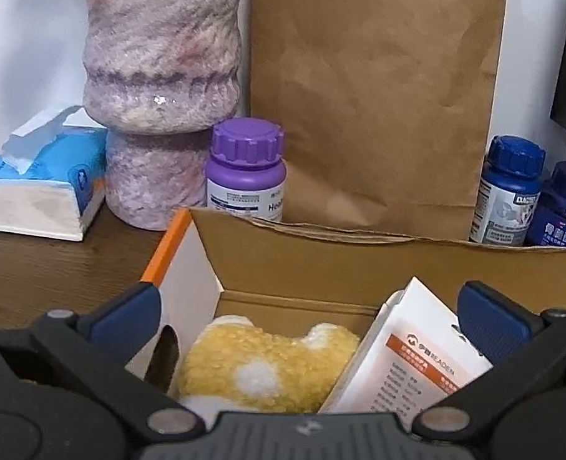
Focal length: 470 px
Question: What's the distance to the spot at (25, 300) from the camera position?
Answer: approximately 304 millimetres

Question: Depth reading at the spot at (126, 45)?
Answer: approximately 302 millimetres

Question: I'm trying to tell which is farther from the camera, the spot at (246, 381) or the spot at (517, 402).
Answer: the spot at (246, 381)

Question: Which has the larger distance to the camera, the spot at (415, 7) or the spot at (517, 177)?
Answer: the spot at (517, 177)

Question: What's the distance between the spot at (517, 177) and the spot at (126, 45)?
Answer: approximately 342 millimetres

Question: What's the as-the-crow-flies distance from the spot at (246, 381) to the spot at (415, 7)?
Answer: approximately 280 millimetres

